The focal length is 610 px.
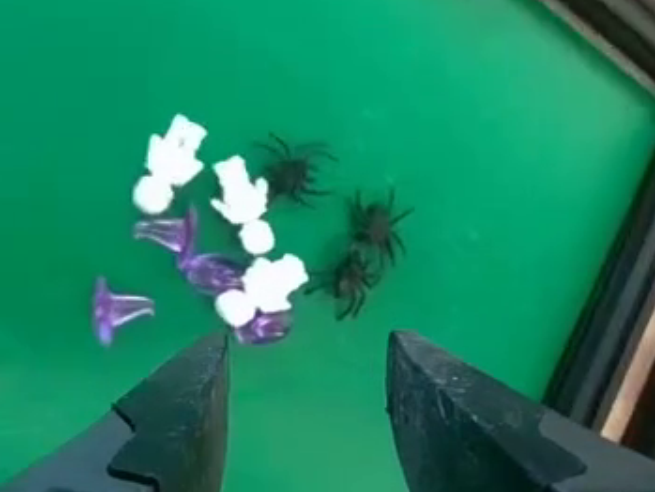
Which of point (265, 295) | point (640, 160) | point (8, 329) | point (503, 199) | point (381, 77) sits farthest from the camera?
point (640, 160)

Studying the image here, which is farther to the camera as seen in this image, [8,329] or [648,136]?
[648,136]

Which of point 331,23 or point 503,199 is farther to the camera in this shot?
point 503,199

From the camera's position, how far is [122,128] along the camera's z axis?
211mm

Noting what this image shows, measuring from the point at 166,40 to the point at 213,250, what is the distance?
0.255ft

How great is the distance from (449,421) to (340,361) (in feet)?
0.55

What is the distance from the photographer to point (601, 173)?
0.29 m

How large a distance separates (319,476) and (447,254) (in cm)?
10.5

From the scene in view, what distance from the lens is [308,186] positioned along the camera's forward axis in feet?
0.78

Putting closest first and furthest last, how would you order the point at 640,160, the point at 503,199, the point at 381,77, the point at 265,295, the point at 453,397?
the point at 453,397 → the point at 265,295 → the point at 381,77 → the point at 503,199 → the point at 640,160

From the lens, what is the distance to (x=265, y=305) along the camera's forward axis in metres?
0.23

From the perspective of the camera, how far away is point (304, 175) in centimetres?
23.7

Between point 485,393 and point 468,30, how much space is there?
21.7 cm

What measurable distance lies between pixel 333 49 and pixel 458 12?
6.0cm

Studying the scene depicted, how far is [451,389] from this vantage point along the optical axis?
8.3 centimetres

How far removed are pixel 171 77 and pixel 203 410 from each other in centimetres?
16.9

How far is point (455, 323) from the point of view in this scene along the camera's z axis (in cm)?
26.6

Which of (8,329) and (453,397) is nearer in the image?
(453,397)

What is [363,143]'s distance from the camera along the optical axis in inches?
9.75

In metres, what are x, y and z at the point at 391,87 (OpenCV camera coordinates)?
(0.025, -0.064, 0.252)

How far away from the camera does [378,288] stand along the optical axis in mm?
252

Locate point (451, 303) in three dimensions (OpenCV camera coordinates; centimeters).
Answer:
(5.2, 2.4, 26.5)

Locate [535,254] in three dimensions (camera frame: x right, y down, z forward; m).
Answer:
(0.091, 0.004, 0.282)
